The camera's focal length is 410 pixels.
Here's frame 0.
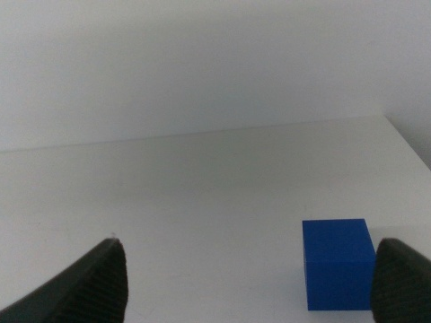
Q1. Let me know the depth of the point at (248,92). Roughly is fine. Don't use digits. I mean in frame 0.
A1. six hundred thirty-four millimetres

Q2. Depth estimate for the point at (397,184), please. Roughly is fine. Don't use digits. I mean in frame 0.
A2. four hundred sixty-three millimetres

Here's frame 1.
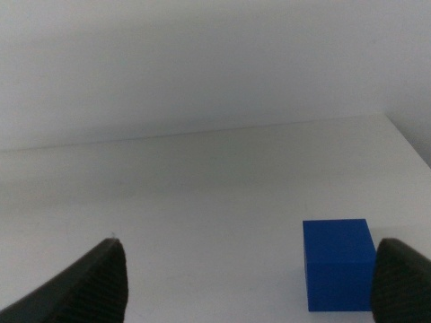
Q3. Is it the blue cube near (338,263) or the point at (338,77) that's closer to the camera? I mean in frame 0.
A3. the blue cube near (338,263)

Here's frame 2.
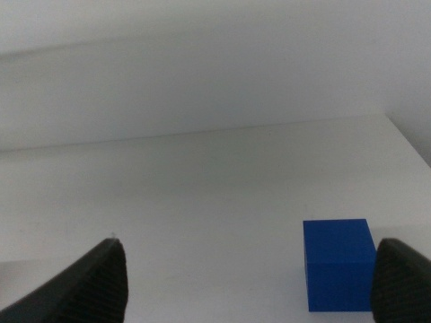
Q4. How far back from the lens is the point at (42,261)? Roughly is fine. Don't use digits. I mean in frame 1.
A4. four hundred eight millimetres

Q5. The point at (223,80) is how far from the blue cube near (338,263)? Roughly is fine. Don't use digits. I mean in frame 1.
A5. four hundred two millimetres

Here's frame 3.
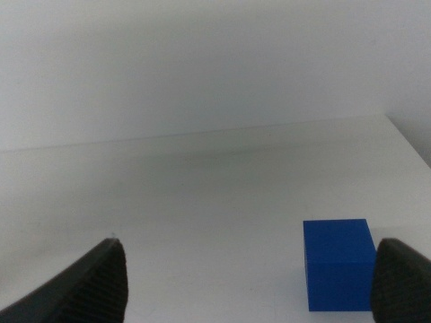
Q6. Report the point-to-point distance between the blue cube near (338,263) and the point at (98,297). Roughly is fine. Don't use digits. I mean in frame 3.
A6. two hundred twenty-four millimetres

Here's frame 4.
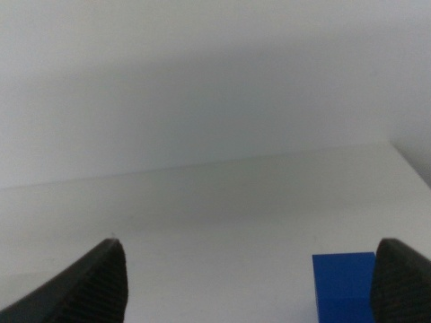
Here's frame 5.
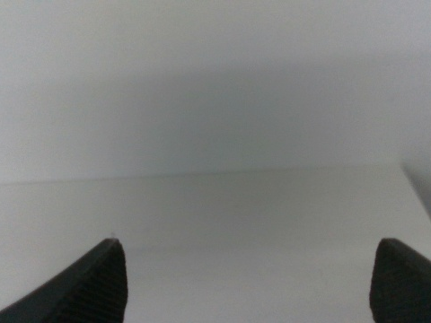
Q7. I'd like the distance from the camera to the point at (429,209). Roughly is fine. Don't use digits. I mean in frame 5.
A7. seven hundred millimetres

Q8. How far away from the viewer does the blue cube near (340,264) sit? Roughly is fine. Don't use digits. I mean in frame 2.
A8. two hundred eighty-five millimetres

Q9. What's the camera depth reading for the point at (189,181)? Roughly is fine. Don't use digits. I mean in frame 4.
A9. six hundred six millimetres

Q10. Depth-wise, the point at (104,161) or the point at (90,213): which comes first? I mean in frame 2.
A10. the point at (90,213)

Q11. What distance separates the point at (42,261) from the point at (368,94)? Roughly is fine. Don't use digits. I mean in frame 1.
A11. five hundred six millimetres

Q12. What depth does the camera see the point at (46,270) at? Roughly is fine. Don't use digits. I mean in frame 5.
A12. five hundred nineteen millimetres

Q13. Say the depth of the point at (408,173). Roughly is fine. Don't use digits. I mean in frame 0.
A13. four hundred eighty-two millimetres

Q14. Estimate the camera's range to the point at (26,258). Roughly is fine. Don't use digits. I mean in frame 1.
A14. four hundred fifteen millimetres

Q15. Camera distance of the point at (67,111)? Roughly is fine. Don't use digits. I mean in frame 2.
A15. six hundred sixty-one millimetres

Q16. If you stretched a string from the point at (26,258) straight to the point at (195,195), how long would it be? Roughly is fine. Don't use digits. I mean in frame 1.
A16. one hundred eighty-eight millimetres

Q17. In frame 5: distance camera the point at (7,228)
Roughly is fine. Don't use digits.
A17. six hundred eight millimetres

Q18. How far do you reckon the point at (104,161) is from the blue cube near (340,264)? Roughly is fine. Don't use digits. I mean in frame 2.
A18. four hundred eleven millimetres

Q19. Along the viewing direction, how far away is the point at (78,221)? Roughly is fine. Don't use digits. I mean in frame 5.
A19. six hundred nine millimetres

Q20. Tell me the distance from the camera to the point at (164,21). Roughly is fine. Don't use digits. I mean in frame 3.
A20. five hundred eighty-nine millimetres

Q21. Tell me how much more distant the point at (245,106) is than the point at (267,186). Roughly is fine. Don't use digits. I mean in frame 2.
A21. one hundred fifty-six millimetres

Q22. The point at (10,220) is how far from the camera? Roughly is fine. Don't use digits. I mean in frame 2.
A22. four hundred eighty-three millimetres

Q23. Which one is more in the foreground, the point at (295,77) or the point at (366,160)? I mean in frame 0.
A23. the point at (366,160)

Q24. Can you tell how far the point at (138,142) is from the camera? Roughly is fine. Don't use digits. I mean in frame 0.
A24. six hundred fifty-one millimetres

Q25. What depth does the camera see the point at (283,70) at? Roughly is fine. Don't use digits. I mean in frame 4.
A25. six hundred twelve millimetres

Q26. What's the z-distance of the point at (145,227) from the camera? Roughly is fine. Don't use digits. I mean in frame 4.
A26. five hundred thirteen millimetres

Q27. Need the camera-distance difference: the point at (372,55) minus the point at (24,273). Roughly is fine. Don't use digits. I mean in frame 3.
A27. two hundred one millimetres

